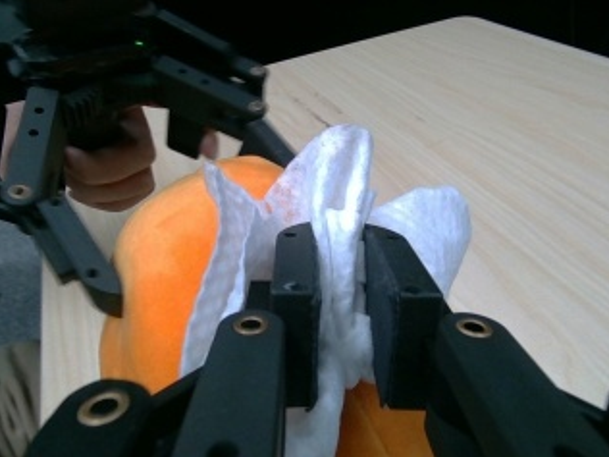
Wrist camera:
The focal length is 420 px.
The camera is separated from the point at (359, 321) by 3.5 inches.
Taking the point at (157, 411) as the reference, the point at (185, 66) is farther away by 4.9 inches.
The real-world distance between the point at (157, 411) and the point at (270, 184) is approximately 3.4 inches.
Measured from the camera, the closer of the point at (571, 182) and the point at (270, 184) is the point at (270, 184).
Relative to the camera, the point at (586, 224) sits at a depth of 11.1 inches.
The image puts the point at (332, 172) at a depth of 4.7 inches.
